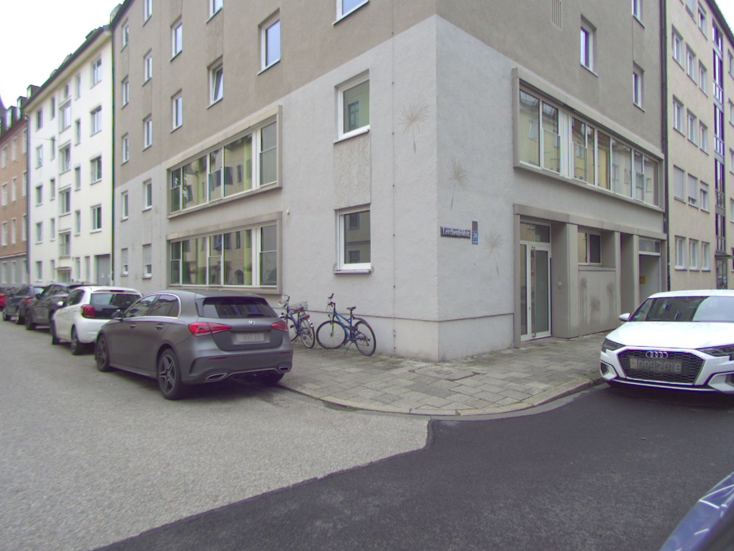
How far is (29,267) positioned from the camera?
112ft

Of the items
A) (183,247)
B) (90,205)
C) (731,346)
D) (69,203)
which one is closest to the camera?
(731,346)

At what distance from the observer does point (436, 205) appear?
848 centimetres

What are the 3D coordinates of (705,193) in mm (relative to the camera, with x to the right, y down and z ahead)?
(16096, -3752, 22934)

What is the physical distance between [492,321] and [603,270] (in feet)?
18.2

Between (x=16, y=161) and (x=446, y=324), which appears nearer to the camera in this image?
(x=446, y=324)

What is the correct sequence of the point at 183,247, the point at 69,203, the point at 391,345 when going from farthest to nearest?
1. the point at 69,203
2. the point at 183,247
3. the point at 391,345

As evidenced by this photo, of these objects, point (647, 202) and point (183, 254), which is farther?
point (183, 254)

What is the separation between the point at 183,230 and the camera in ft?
54.4

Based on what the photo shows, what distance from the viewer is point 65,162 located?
29.7m

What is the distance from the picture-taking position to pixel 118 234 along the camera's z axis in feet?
75.8

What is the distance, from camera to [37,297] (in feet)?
47.3

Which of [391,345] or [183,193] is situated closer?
[391,345]

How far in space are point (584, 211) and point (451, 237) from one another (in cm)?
600

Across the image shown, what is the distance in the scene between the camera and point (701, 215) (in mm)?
21743

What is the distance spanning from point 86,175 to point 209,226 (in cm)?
1659

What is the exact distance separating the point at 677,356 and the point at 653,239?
1190 cm

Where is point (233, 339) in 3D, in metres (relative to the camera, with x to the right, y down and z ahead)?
(-1.76, 0.81, 5.98)

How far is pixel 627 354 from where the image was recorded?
21.6 feet

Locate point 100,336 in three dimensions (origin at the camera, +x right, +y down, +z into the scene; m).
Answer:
(-4.73, 1.04, 7.97)

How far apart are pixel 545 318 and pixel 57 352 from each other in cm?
1165

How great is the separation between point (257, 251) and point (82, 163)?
20393 millimetres

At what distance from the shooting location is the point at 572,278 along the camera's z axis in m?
12.0
